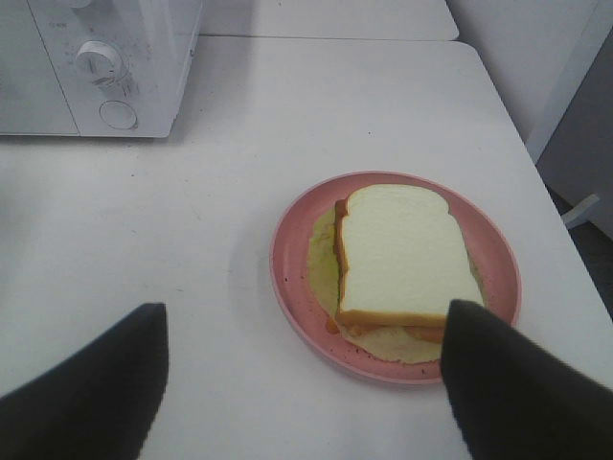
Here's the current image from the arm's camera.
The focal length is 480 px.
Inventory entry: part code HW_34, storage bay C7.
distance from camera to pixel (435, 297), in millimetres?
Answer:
About 357 mm.
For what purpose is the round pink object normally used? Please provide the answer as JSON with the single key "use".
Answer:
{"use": "holding or serving food"}
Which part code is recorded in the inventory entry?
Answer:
The recorded part code is HW_34.
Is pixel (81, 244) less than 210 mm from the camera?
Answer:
no
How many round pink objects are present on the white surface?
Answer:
One
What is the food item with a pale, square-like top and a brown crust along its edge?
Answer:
A sandwich
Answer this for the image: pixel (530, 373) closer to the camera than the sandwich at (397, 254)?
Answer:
yes
